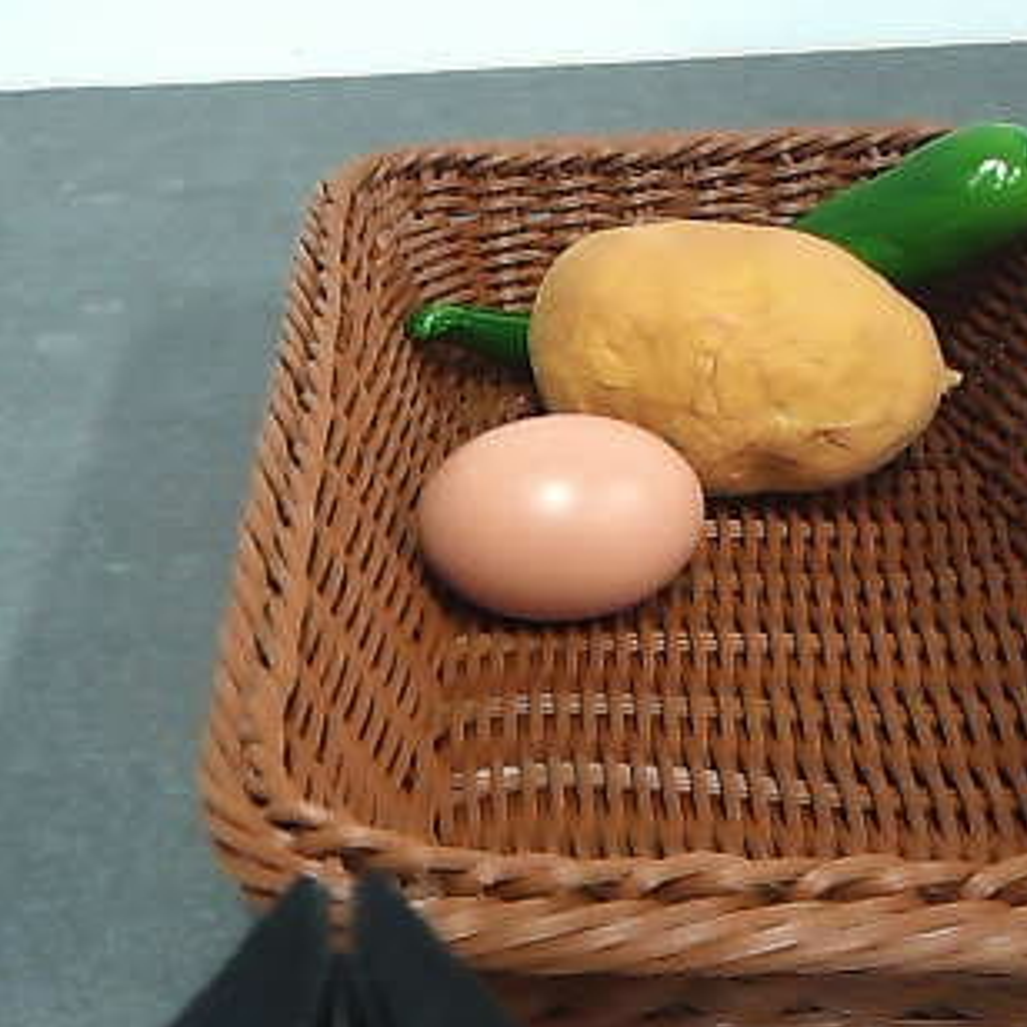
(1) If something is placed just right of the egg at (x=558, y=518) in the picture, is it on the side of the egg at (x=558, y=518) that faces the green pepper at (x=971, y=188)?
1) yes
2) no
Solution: 1)
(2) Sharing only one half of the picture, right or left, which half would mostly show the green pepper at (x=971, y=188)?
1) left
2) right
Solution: 2)
